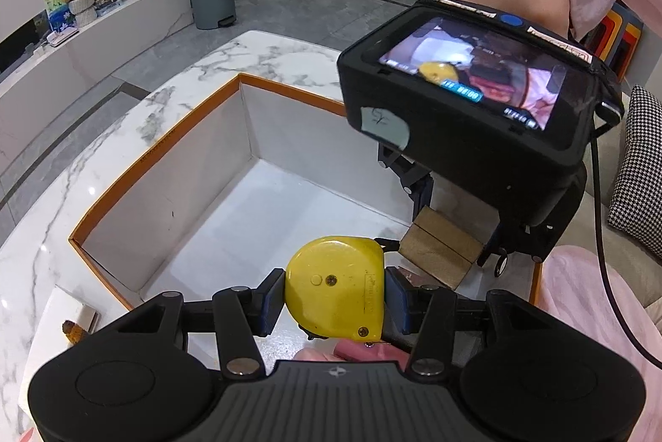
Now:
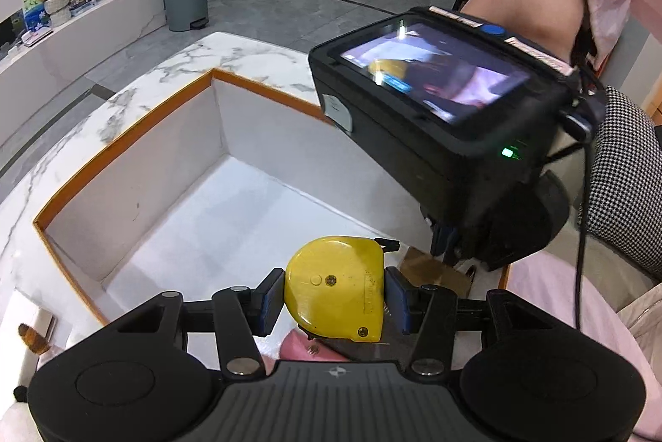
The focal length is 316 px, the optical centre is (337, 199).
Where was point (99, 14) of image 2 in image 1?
[125, 13]
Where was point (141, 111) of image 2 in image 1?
[182, 110]
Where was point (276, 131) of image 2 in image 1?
[326, 129]
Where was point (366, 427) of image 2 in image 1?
on the gripper
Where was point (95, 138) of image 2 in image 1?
[136, 135]
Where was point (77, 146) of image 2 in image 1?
[115, 144]
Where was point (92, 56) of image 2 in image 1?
[120, 55]
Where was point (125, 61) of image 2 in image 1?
[154, 59]
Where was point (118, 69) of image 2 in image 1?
[147, 67]
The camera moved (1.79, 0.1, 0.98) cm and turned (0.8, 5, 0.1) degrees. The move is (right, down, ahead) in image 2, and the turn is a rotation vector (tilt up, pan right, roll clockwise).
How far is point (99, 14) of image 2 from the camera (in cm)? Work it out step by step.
Match in image 1: (125, 13)
Lens distortion: too large to triangulate
Estimated depth ≈ 97.9 cm
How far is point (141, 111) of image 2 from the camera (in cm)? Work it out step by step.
Match in image 1: (182, 110)
Lens distortion: too large to triangulate
Estimated depth ≈ 36.5 cm
